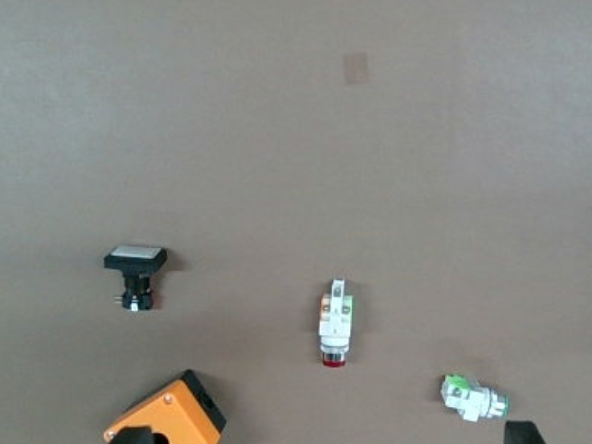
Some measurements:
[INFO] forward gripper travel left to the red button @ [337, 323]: 39.4 cm
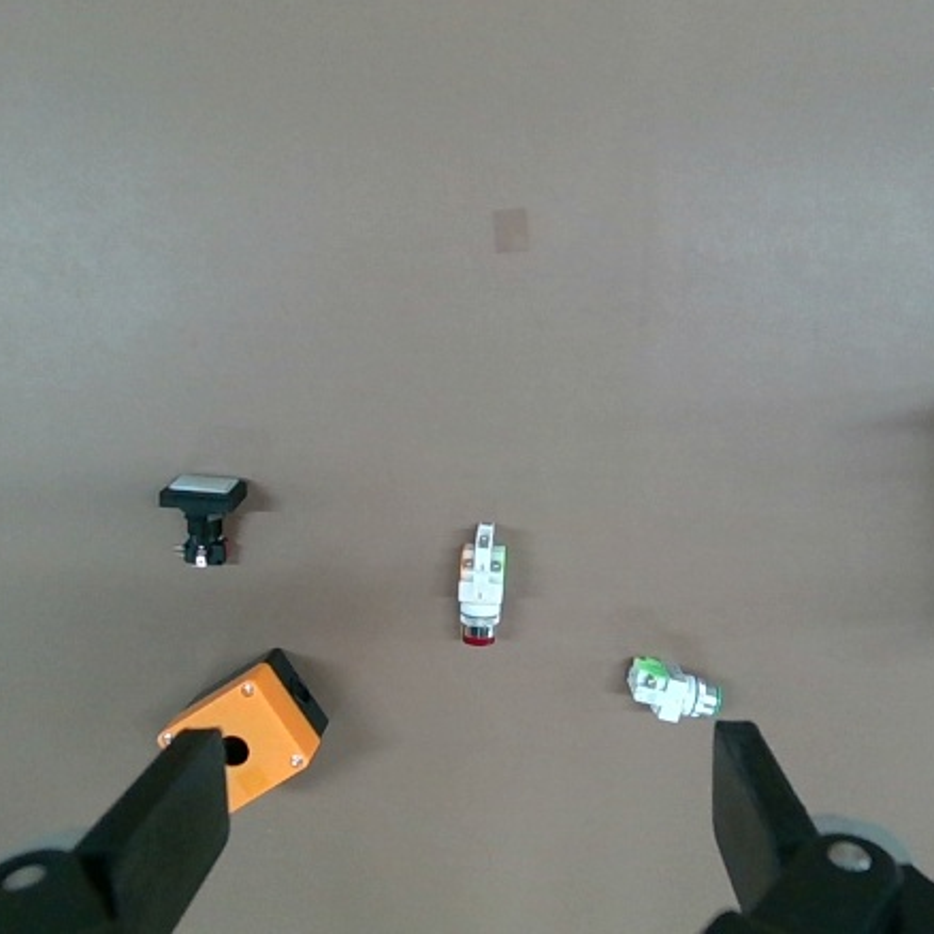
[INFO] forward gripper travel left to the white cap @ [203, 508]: 39.4 cm
